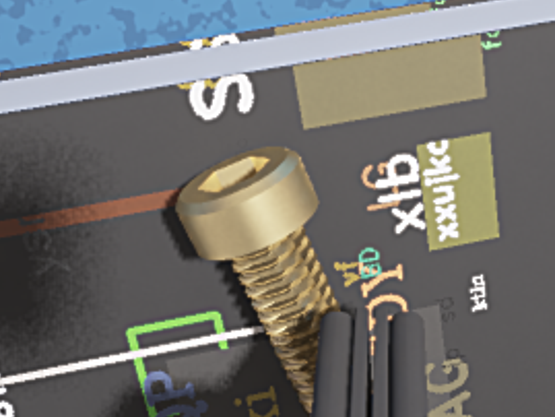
[INFO] farthest of the point at x=440, y=360 and the bolt @ x=267, y=250: the point at x=440, y=360
[INFO] the book @ x=454, y=184 range from camera: 151 millimeters
[INFO] the point at x=281, y=98 camera depth: 144 millimeters
[INFO] the point at x=520, y=236 depth value: 154 millimeters
